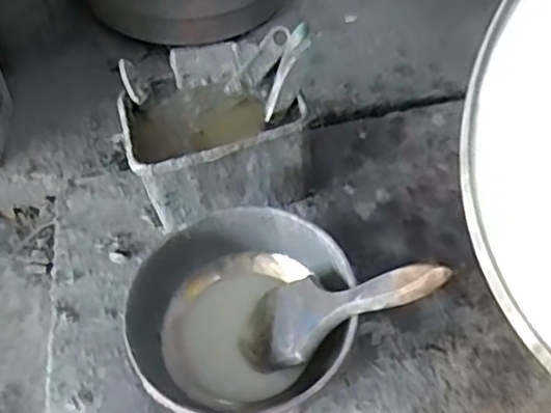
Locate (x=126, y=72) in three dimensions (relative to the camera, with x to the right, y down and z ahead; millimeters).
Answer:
(-130, -117, 597)

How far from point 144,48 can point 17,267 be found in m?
0.286

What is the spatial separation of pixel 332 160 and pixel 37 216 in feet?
1.058

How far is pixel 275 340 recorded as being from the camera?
1.728 feet

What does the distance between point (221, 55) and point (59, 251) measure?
236 mm

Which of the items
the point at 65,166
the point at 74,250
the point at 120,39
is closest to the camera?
the point at 74,250

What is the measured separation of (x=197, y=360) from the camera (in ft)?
1.770

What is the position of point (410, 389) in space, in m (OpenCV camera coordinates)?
(0.103, 0.141, 0.538)

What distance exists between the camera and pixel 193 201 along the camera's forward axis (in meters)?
0.601

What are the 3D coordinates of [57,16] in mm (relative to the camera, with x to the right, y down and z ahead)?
(-244, -214, 768)

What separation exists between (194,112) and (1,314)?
0.290 metres

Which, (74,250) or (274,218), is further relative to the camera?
(74,250)

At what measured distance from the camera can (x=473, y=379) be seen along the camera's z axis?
21.13 inches

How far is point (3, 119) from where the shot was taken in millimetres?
705

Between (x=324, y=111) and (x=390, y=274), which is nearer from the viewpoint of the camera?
(x=390, y=274)

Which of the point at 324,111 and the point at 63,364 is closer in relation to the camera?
the point at 63,364

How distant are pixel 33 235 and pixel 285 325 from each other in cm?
33.5

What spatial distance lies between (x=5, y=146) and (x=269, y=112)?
0.310 m

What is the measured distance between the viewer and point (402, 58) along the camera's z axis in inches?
29.36

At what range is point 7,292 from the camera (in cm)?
69.3

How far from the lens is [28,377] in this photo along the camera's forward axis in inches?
25.22

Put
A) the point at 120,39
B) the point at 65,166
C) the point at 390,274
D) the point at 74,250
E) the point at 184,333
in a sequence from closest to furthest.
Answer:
the point at 390,274
the point at 184,333
the point at 74,250
the point at 65,166
the point at 120,39

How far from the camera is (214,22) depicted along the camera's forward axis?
0.752 meters
